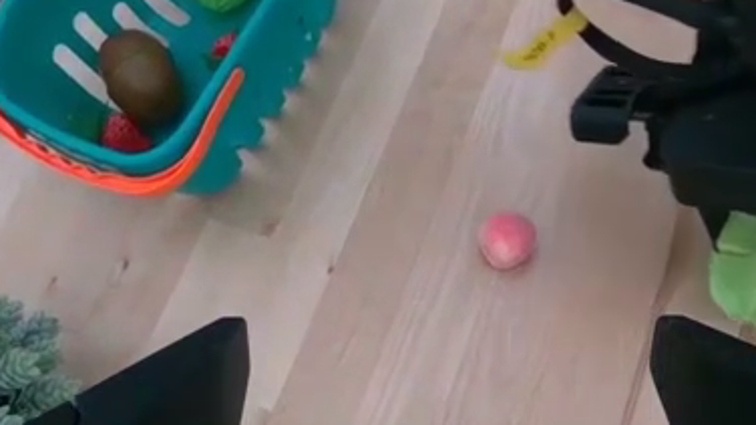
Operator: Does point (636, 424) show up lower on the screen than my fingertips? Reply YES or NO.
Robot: YES.
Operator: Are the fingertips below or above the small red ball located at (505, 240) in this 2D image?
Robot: Below.
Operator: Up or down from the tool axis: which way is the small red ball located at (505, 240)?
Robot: Down.
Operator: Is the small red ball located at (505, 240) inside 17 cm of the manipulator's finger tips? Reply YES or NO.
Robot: NO.
